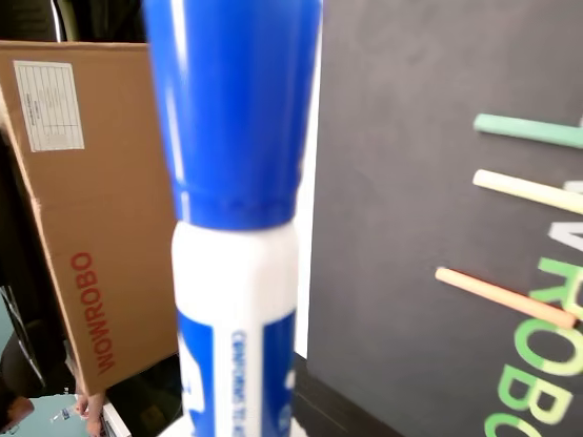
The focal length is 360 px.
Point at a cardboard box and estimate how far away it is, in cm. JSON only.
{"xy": [73, 109], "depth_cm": 35.9}
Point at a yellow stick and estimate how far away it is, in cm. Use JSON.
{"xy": [547, 194], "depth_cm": 20.4}
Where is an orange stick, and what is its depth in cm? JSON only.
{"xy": [517, 302], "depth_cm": 23.0}
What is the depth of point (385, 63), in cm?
25.6
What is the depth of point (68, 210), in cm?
38.8
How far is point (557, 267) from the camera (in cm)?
21.5
